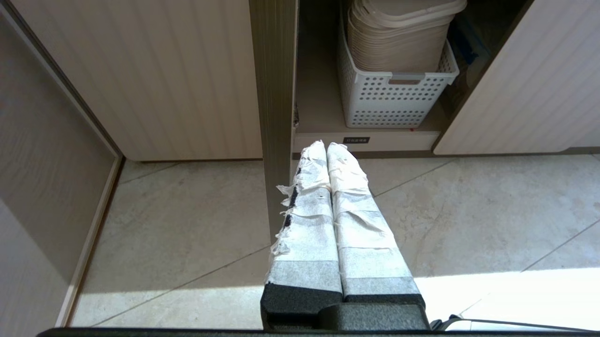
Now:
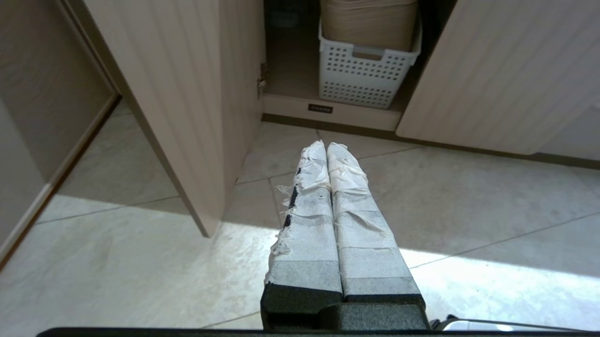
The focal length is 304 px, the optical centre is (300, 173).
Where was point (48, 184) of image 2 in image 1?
[71, 286]
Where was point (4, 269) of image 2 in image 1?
out of view
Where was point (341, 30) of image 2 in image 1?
[376, 59]
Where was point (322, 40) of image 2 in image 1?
[358, 72]
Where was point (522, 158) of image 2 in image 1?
[550, 154]
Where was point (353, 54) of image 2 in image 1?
[390, 81]
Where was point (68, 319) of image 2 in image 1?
out of view
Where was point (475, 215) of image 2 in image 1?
[527, 223]
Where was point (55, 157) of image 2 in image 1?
[73, 252]
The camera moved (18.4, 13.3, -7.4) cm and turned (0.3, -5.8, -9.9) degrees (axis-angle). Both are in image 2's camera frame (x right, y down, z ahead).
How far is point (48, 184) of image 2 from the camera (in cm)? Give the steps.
Same point in image 1: (71, 286)
Lens distortion: small
Corrected for the turn = (71, 286) rotated by (-0.3, 5.8, 9.9) degrees = (101, 244)
Shift in y = 244 - 184 = 60 px
Pixels from centre = 244 - 173 = 71 px
Depth = (focal length * move down - pixels from centre * move ahead) / shift = (304 * 13.3 - 71 * (-7.4)) / 60 = (4043.2 - (-525.4)) / 60 = 4568.6 / 60 = 76.1 cm
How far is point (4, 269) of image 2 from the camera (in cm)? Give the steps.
Same point in image 1: out of view, so can't triangulate
Depth ~ 66.0 cm
